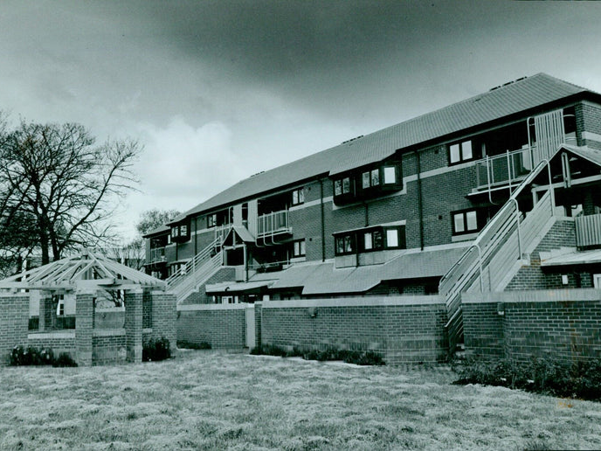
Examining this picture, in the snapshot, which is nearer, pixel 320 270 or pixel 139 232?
pixel 320 270

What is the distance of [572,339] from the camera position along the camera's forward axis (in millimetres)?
7660

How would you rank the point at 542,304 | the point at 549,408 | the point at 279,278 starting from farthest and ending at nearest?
the point at 279,278
the point at 542,304
the point at 549,408

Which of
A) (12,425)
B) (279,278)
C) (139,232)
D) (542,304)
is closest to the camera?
(12,425)

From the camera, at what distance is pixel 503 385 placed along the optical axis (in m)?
7.48

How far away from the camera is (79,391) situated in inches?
349

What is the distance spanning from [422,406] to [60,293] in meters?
13.8

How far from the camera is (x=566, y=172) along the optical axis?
957 cm

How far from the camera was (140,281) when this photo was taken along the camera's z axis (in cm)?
1491

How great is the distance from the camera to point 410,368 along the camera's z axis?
11039 millimetres

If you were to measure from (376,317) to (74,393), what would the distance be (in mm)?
6572

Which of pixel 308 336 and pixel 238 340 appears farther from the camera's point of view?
pixel 238 340

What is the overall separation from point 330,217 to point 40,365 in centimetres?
1240

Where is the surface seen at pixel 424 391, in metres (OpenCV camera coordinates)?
(1.80, 2.39, 7.48)

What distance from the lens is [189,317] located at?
68.4ft

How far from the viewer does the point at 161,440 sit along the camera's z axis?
513 centimetres

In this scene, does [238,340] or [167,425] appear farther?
[238,340]

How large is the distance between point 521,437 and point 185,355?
13644mm

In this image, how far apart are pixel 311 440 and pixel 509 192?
41.0ft

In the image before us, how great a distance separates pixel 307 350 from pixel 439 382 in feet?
20.0

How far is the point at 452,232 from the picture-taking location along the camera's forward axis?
678 inches

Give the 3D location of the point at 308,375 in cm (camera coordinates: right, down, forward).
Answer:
(16, 291, 1014)

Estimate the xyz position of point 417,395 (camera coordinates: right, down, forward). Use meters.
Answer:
(1.59, 2.31, 7.07)
